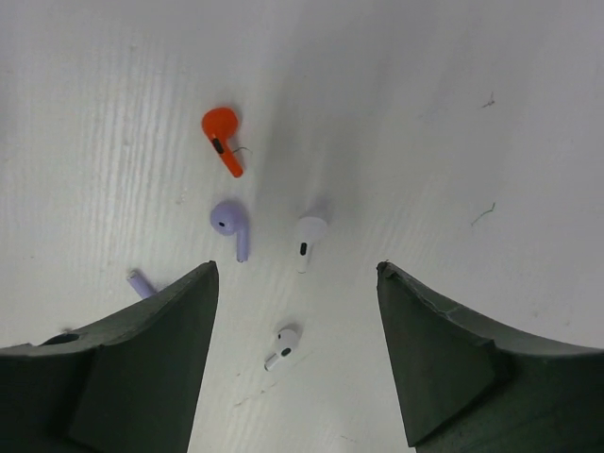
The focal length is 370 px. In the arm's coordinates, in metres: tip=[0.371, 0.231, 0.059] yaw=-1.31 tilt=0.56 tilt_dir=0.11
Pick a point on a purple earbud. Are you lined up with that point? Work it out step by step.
Purple earbud: pixel (227, 217)
Where the gripper would land: (289, 230)
Error right in the image ~ -0.030 m
Error up in the image ~ 0.012 m
Image right, in the arm's axes = (cos(yaw), sin(yaw)) = (cos(-1.31), sin(-1.31)) = (0.258, -0.966)
Image up, in the arm's axes = (-sin(yaw), cos(yaw)) = (0.966, 0.258)
Move = error right * image right + error up * image up = -0.030 * (0.258, -0.966) + 0.012 * (0.966, 0.258) = (0.004, 0.032) m
New position = tip + move = (0.371, 0.231) + (0.004, 0.032) = (0.375, 0.263) m
Length of the move = sqrt(0.004**2 + 0.032**2) = 0.032 m
Lined up (within 0.02 m)? 0.032 >= 0.02, so no
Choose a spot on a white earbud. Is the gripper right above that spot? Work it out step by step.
White earbud: pixel (286, 343)
Where the gripper would land: (289, 230)
Error right in the image ~ -0.003 m
Error up in the image ~ -0.070 m
Image right, in the arm's axes = (cos(yaw), sin(yaw)) = (cos(-1.31), sin(-1.31)) = (0.258, -0.966)
Image up, in the arm's axes = (-sin(yaw), cos(yaw)) = (0.966, 0.258)
Move = error right * image right + error up * image up = -0.003 * (0.258, -0.966) + (-0.070) * (0.966, 0.258) = (-0.068, -0.015) m
New position = tip + move = (0.371, 0.231) + (-0.068, -0.015) = (0.303, 0.216) m
Length of the move = sqrt((-0.068)**2 + (-0.015)**2) = 0.070 m
Lined up (within 0.02 m)? 0.070 >= 0.02, so no
